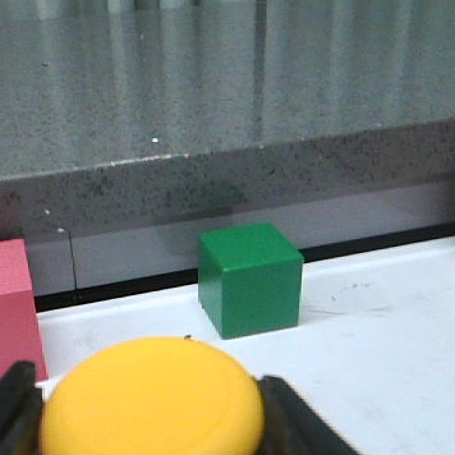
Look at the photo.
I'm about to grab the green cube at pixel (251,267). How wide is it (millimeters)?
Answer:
60 mm
